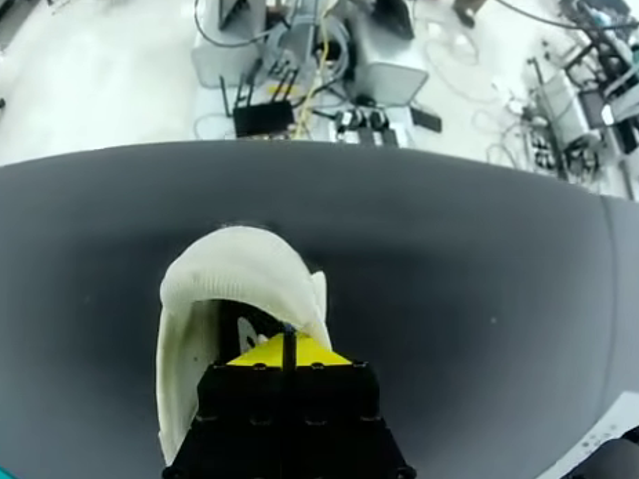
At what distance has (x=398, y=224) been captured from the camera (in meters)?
0.214

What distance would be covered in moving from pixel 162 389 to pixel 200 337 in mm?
30

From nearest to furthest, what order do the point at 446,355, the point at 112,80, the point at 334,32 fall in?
the point at 446,355 → the point at 334,32 → the point at 112,80

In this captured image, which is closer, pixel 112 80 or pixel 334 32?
pixel 334 32

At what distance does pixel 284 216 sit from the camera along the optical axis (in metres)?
0.201

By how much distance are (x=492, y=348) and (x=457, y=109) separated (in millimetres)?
1314

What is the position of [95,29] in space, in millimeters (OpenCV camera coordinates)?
(-1258, -1205, 962)

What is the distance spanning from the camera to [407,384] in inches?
7.66

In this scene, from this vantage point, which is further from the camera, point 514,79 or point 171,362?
point 514,79

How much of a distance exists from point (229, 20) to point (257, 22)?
0.092 m

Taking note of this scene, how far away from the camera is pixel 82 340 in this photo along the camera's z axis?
0.158 metres

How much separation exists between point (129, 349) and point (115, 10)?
6.506 feet

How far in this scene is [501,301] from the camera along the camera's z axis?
220 mm

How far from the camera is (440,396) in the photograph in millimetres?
197

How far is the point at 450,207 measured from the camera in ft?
0.738

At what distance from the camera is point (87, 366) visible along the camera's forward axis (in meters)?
0.156

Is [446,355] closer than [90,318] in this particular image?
No

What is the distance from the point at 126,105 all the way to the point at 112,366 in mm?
1210

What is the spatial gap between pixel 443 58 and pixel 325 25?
2.837ft

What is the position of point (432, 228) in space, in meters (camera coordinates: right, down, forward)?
(0.090, -0.008, 0.218)

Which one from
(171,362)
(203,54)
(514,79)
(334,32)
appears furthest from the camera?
(514,79)

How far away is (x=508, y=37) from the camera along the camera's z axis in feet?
4.830

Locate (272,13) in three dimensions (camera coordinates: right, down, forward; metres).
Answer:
(-0.154, -0.837, 0.832)
